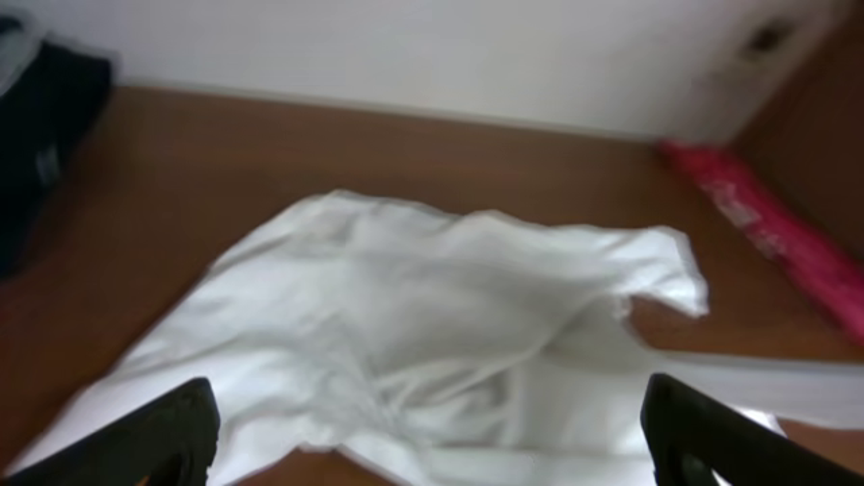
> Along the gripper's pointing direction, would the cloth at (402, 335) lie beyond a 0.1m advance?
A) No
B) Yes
B
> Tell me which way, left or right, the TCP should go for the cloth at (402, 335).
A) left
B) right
A
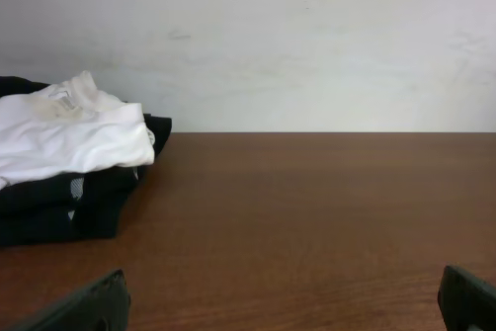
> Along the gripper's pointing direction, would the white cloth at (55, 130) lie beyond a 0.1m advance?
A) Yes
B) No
A
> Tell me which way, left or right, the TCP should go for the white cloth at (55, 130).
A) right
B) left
B
